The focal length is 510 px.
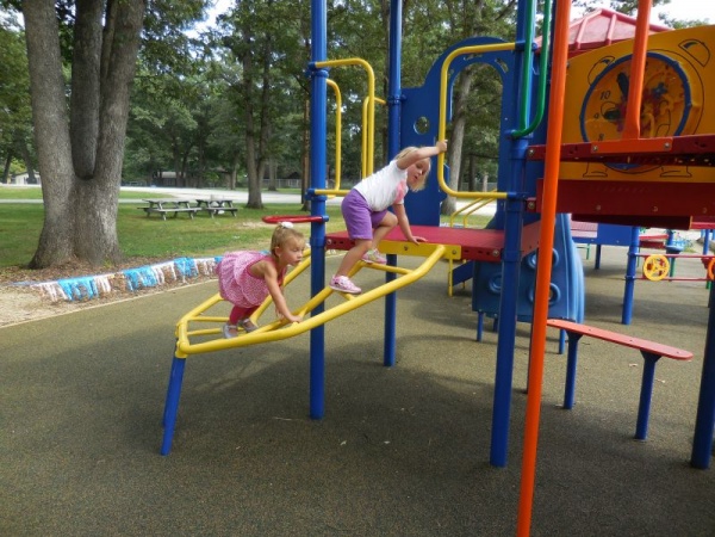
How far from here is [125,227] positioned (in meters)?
12.9

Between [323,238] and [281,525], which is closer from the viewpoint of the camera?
[281,525]

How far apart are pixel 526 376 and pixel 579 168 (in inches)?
90.7

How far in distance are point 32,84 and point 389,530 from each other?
24.1 feet

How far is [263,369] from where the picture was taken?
13.7ft

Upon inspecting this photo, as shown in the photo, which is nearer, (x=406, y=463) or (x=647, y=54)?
(x=647, y=54)

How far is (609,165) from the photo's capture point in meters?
2.28

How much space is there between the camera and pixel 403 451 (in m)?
2.90

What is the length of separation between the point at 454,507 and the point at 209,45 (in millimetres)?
13826

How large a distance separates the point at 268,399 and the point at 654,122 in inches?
111

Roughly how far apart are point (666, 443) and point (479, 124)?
2207 centimetres

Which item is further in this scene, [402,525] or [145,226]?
[145,226]

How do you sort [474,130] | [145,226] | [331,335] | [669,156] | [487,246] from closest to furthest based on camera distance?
[669,156]
[487,246]
[331,335]
[145,226]
[474,130]

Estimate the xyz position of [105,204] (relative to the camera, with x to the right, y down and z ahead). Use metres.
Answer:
(-3.75, -0.95, 7.54)

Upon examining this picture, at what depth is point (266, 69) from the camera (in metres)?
21.6

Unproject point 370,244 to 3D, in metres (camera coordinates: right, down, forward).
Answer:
(0.07, -0.15, 3.03)

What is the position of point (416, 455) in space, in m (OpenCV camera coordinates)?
(0.33, 1.05, 2.86)

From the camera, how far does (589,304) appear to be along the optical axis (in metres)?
6.88

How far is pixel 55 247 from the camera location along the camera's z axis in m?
7.16

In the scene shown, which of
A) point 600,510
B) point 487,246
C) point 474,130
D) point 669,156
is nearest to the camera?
point 669,156

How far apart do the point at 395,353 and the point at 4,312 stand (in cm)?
417

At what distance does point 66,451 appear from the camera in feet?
9.12

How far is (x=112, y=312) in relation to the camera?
566 cm
